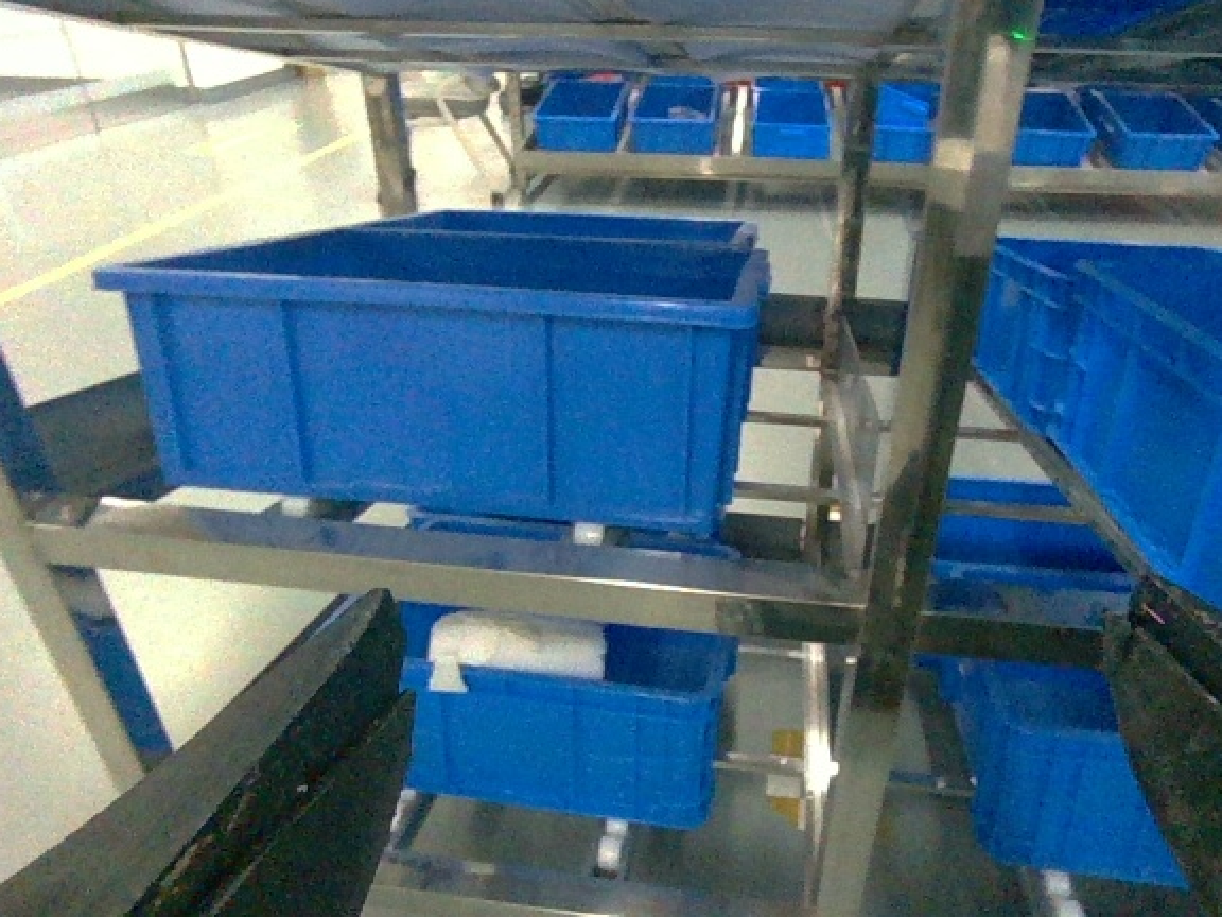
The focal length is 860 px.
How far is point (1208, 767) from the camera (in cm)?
8.4
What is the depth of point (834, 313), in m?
1.213
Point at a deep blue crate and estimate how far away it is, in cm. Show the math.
Position in the image: (516, 376)
Edges: (137, 337), (747, 394)
Apparent size = √((747 − 137)² + (394 − 337)²) = 613 px
Physical size ≈ 44.4 cm
Distance from the camera = focal length × physical size ÷ apparent size = 860 × 44.4 ÷ 613 = 62.3 cm
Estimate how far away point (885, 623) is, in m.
0.559
